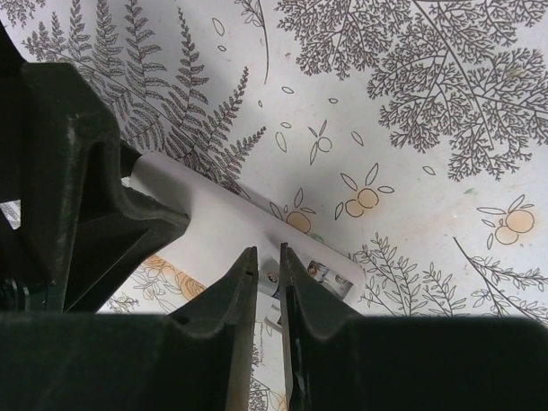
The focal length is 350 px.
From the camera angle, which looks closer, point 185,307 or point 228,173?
point 185,307

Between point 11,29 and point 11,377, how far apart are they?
0.819 feet

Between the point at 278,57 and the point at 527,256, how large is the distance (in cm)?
13.6

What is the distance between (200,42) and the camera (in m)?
0.17

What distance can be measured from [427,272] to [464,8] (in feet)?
0.35

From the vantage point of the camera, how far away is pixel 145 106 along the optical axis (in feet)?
0.62

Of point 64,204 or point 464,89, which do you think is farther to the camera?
point 464,89

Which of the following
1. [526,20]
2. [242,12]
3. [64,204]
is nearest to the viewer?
[64,204]

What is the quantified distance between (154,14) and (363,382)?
0.19 m

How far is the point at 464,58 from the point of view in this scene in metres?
0.13

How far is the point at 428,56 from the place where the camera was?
0.448 ft

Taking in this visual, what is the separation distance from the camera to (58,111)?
0.06 meters

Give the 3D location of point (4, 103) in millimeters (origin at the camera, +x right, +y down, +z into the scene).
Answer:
(-90, -34, 117)

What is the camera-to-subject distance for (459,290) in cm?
16.0

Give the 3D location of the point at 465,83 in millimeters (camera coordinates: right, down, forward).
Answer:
(73, -47, 135)

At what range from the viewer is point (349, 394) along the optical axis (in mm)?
38

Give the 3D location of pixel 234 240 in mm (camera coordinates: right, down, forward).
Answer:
(-20, 17, 176)

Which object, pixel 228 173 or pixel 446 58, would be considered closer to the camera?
pixel 446 58

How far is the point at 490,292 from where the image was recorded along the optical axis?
155 millimetres

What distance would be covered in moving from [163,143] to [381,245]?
126 mm

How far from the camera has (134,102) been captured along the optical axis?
7.52 inches

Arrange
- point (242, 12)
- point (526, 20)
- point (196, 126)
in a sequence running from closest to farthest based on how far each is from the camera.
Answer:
point (526, 20)
point (242, 12)
point (196, 126)

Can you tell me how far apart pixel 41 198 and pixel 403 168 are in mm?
132
